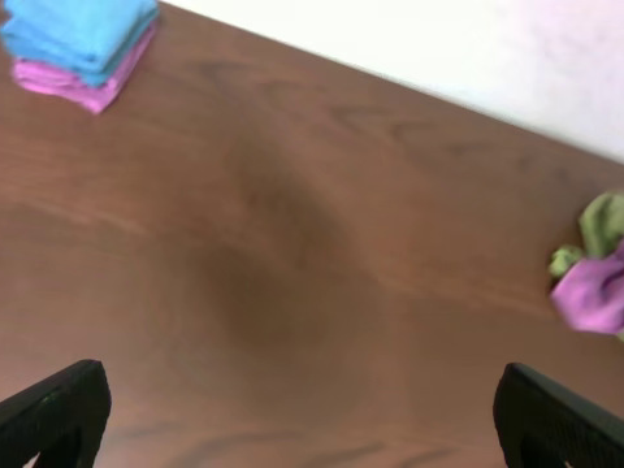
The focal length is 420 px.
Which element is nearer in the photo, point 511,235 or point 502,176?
point 511,235

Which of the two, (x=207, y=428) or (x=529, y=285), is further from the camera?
(x=529, y=285)

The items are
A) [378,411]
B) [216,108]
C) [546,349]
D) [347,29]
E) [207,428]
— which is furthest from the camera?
[347,29]

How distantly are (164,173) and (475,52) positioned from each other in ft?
1.644

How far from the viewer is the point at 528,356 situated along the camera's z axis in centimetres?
57.4

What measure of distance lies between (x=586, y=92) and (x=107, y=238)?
76.3 cm

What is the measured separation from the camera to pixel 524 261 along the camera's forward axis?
2.095ft

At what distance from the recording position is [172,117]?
518mm

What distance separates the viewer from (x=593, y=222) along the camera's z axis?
69.4 centimetres

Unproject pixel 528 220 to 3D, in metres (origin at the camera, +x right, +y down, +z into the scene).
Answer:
(0.342, -0.022, 0.677)

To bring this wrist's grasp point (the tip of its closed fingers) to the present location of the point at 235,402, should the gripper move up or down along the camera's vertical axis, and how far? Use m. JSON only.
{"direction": "down", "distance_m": 0.136}

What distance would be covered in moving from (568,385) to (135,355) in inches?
21.87

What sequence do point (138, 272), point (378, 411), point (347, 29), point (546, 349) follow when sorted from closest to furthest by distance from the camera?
point (138, 272) < point (378, 411) < point (546, 349) < point (347, 29)

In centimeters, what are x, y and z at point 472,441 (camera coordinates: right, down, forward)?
(18.8, 24.3, 49.7)

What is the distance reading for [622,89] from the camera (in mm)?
701

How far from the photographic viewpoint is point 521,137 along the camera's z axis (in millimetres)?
754

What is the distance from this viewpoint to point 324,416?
17.59 inches

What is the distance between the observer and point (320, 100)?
2.024 feet

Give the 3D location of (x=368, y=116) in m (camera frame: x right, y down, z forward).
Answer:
(0.084, -0.178, 0.640)

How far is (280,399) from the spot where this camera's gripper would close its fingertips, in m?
0.371

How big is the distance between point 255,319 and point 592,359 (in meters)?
0.496

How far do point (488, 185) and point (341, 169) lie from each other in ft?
0.836

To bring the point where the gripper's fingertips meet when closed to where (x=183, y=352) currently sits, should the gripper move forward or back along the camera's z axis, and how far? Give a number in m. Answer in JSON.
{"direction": "forward", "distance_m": 0.326}

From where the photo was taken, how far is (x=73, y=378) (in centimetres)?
8.1

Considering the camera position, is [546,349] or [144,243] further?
[546,349]

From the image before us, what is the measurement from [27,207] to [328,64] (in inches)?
17.99

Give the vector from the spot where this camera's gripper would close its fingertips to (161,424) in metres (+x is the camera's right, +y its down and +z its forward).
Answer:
(-0.138, 0.145, 0.295)
